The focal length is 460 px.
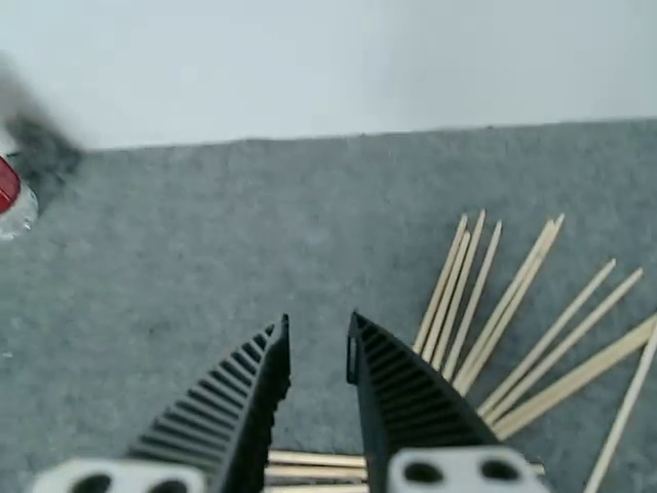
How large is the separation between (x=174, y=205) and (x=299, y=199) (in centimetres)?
11.6

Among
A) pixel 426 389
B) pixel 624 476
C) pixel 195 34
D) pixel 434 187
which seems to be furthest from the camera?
pixel 434 187

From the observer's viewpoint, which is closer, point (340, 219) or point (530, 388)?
point (530, 388)

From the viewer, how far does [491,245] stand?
38.6 centimetres

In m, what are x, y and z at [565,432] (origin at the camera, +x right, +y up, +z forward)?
(0.164, -0.128, 0.320)

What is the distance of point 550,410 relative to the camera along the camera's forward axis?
1.072 feet

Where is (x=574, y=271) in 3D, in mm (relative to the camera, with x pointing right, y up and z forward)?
(198, -19, 372)

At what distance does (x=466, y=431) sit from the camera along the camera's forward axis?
0.271ft

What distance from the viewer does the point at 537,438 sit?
1.048 feet

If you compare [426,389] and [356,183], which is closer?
[426,389]

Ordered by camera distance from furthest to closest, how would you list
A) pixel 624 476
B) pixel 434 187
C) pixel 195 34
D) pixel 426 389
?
1. pixel 434 187
2. pixel 195 34
3. pixel 624 476
4. pixel 426 389

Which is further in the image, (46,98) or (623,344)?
(46,98)

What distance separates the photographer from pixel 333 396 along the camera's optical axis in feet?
1.12

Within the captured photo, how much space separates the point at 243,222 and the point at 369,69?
0.557 ft

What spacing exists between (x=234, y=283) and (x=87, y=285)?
0.415 ft

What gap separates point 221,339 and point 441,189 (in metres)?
0.23

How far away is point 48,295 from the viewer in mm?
395

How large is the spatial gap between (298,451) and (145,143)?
13.17 inches

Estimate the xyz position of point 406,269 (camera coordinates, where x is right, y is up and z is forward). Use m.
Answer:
(0.066, -0.018, 0.383)

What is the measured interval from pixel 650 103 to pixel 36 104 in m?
0.56

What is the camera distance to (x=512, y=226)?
1.291 feet

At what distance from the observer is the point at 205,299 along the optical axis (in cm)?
38.3

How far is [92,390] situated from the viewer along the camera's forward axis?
1.169 feet
